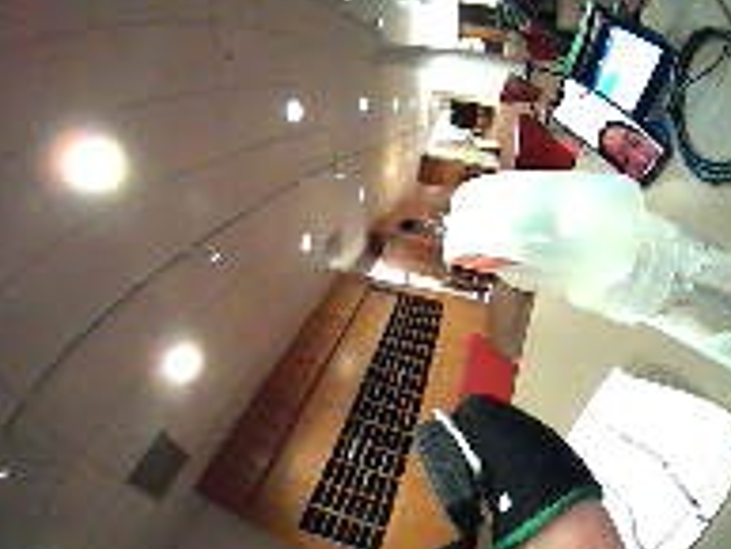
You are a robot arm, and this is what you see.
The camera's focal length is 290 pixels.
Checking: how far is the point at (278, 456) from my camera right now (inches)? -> It's roughly 114.1 in from the lens.
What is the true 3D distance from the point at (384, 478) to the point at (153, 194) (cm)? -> approx 344.5 cm
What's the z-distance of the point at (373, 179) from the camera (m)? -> Its depth is about 5.613 m.
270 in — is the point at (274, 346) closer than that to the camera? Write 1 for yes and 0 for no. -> 1
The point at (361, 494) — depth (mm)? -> About 2564 mm from the camera.
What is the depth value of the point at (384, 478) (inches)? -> About 106.1 in.
